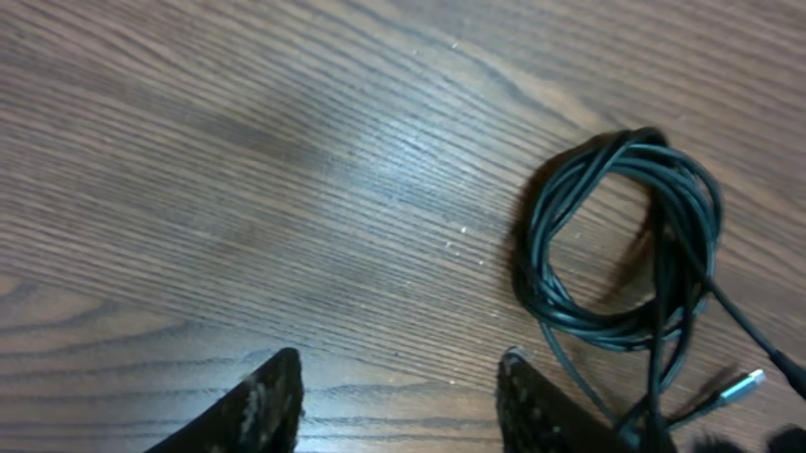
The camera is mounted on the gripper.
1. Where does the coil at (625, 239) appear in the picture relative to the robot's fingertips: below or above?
In the picture, the coil at (625, 239) is above the robot's fingertips.
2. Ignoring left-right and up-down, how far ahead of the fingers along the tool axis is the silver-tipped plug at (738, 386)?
11.4 cm.
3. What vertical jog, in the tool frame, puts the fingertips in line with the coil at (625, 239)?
In the gripper's frame, the vertical correction needed to align with the coil at (625, 239) is 3.3 cm down.
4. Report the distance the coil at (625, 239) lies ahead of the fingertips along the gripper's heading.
Roughly 12.8 cm ahead of the tips.
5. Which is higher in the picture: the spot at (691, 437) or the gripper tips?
The gripper tips are higher in the picture.
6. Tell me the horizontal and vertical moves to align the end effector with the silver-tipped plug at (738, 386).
The offset is 21.1 cm to the right and 13.0 cm down.
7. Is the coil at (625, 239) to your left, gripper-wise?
no
